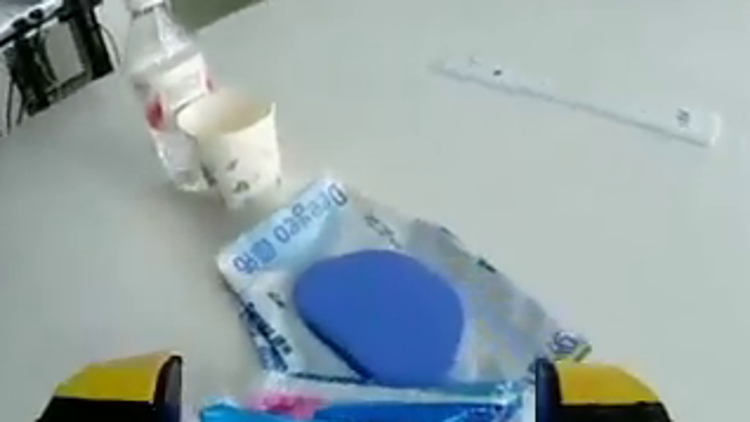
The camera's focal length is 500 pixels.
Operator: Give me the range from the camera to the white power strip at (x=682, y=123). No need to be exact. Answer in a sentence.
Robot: Its depth is about 15 inches.
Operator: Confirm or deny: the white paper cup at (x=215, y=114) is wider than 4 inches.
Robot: No.
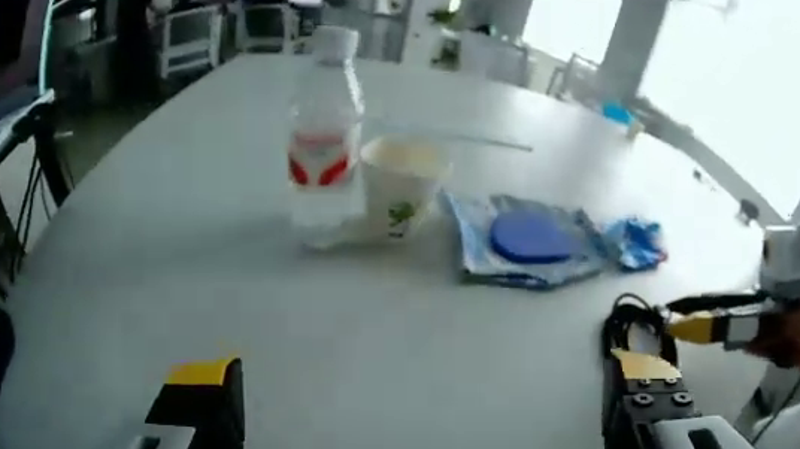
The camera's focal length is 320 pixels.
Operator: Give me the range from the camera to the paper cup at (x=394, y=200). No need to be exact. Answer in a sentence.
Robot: Its depth is about 10 inches.
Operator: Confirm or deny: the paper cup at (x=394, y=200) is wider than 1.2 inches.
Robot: Yes.
